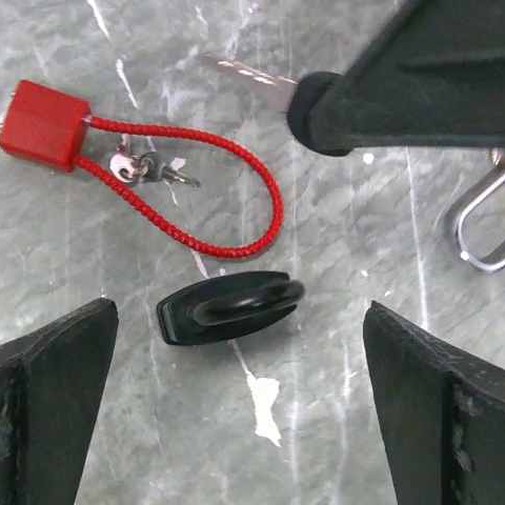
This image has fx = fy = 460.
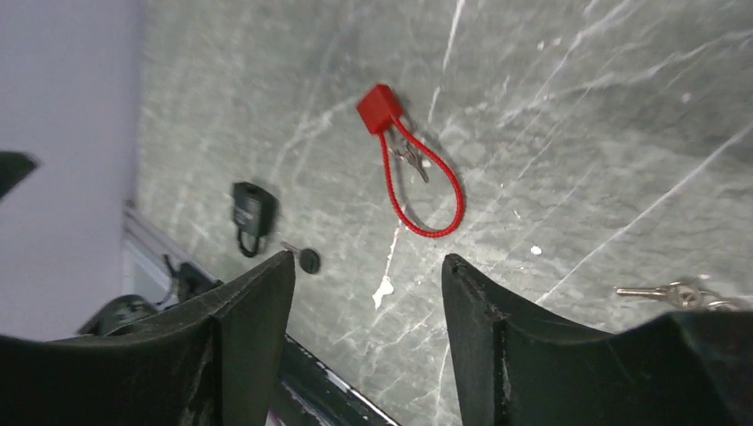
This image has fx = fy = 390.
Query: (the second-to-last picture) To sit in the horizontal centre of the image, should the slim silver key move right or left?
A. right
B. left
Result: A
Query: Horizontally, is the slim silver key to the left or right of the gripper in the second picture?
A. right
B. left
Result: A
